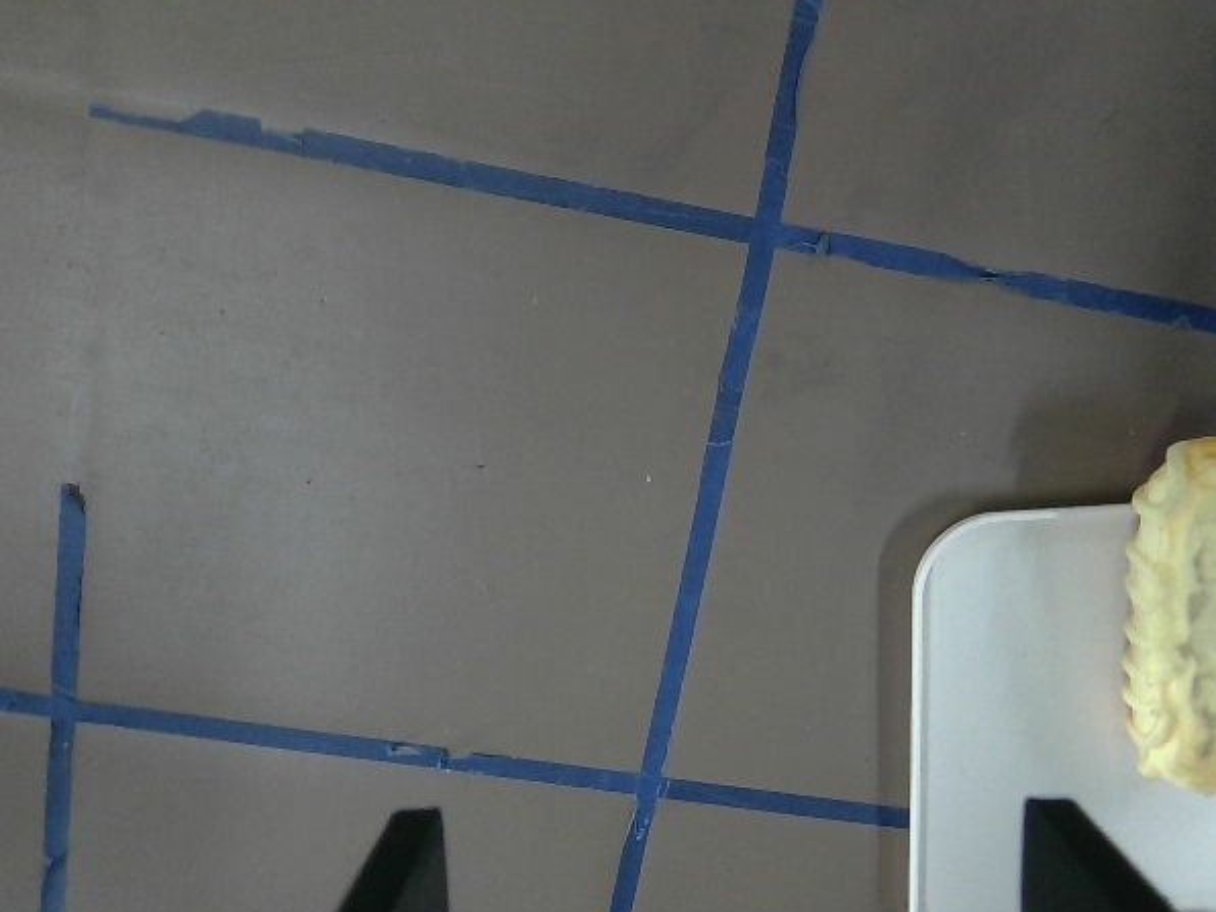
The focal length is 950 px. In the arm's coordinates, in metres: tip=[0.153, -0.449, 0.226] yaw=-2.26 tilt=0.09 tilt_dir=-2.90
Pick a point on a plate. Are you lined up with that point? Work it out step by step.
Plate: pixel (1017, 602)
Spot straight below the gripper: (646, 531)
Error right in the picture ~ 0.156 m
Error up in the picture ~ -0.036 m
Picture right, in the arm's axes = (cos(yaw), sin(yaw)) = (cos(-2.26), sin(-2.26)) = (-0.636, -0.772)
Picture up, in the arm's axes = (-sin(yaw), cos(yaw)) = (0.772, -0.636)
Move = error right * picture right + error up * picture up = 0.156 * (-0.636, -0.772) + (-0.036) * (0.772, -0.636) = (-0.127, -0.098) m
New position = tip + move = (0.153, -0.449) + (-0.127, -0.098) = (0.026, -0.547) m
Distance to move = sqrt((-0.127)**2 + (-0.098)**2) = 0.160 m
Lined up (within 0.02 m)? 0.160 >= 0.02, so no
